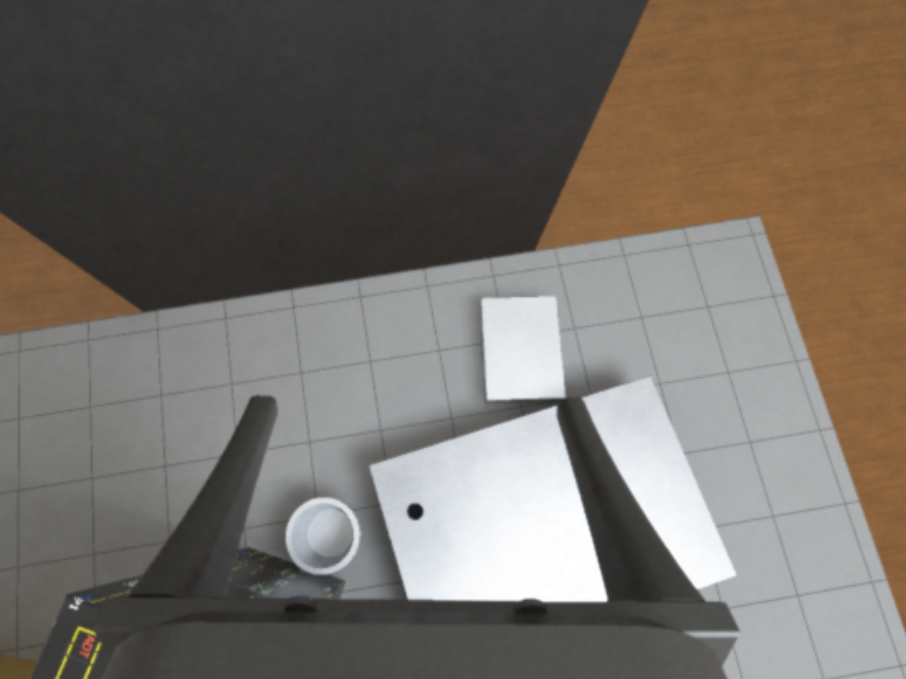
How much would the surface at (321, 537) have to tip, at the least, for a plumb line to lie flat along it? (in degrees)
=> 90°
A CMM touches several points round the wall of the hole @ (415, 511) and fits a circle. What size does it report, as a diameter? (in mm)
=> 12 mm
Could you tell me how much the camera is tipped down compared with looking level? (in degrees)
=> 74°
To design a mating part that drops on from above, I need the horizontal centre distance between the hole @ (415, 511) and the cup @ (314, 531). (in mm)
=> 65 mm
